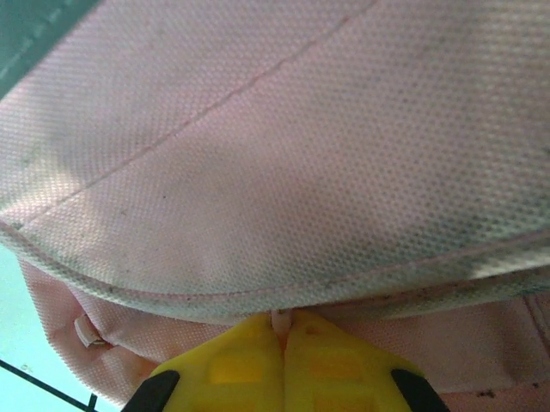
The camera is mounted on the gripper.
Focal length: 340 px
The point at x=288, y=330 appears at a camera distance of 8.0 cm.
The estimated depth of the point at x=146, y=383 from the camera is 6.1 cm.
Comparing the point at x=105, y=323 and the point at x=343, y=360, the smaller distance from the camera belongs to the point at x=343, y=360.
